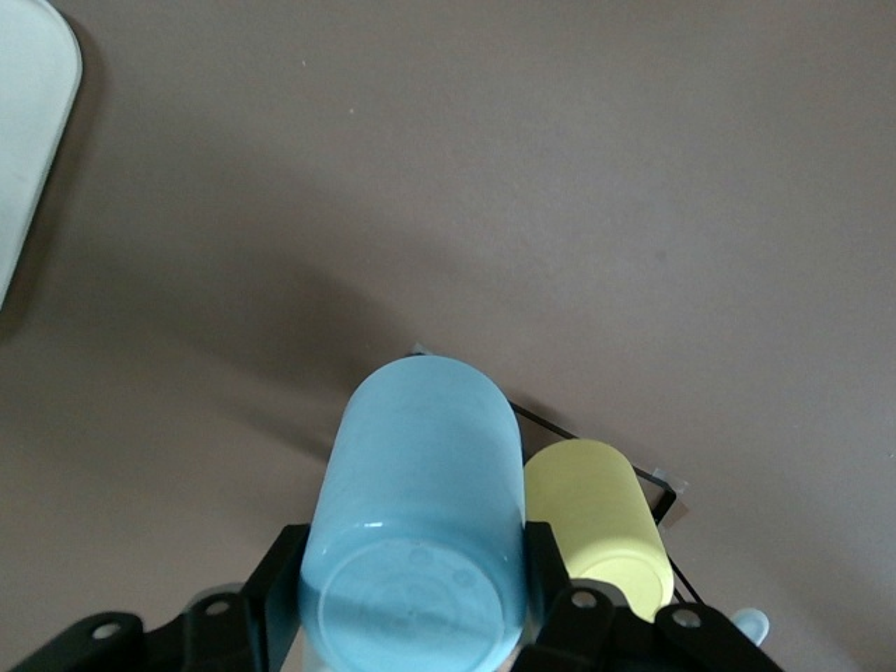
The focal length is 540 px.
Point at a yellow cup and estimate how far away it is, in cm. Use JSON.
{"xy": [583, 489], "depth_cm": 29.2}
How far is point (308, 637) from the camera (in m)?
0.130
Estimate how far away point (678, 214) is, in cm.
37.1
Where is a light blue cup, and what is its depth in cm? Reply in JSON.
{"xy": [415, 574], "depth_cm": 12.2}
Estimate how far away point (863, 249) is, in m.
0.386
